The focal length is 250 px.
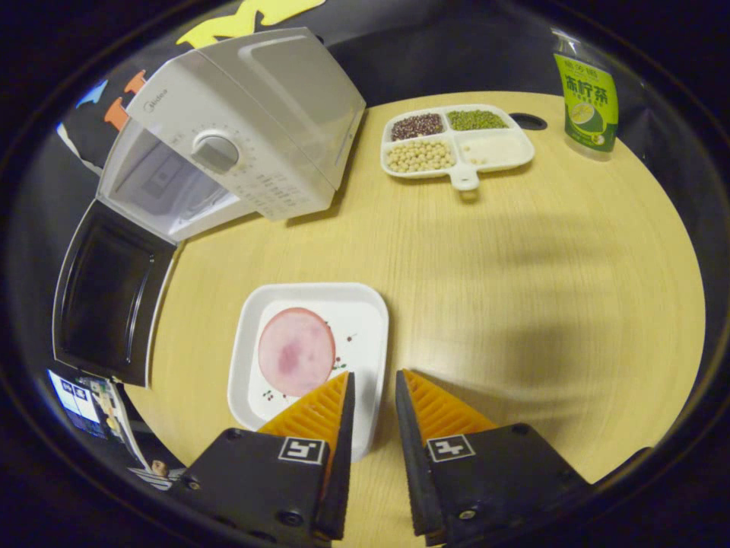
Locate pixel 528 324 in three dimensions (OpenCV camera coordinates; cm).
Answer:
(10.2, 3.5, 12.3)

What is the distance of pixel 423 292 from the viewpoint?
0.537 ft

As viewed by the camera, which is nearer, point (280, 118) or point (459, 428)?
point (459, 428)

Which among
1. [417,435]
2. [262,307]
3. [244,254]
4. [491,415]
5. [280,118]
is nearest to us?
[417,435]

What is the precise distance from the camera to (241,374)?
0.627ft

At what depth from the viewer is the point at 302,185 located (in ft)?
0.636

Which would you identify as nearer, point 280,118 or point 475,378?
point 475,378

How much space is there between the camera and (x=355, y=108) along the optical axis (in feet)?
0.932

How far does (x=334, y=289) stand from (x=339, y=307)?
0.017 meters

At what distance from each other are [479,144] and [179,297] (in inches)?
19.93

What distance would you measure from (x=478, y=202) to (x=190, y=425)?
18.27 inches

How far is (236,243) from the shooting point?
0.307m

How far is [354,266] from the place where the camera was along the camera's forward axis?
19.9 cm

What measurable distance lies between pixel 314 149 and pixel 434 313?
0.628 ft

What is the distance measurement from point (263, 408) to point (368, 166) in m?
0.304

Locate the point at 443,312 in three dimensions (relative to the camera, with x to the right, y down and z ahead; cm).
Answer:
(5.2, 2.8, 15.1)

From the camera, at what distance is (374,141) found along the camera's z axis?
27.5 cm

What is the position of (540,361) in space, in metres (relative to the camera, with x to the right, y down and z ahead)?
(0.108, 0.060, 0.110)

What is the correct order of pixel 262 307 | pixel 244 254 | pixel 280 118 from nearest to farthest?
pixel 280 118 < pixel 262 307 < pixel 244 254

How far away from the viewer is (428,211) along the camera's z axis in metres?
0.190

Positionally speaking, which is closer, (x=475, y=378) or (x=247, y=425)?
(x=475, y=378)

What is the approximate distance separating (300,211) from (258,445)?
22.4cm

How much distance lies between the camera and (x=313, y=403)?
103mm
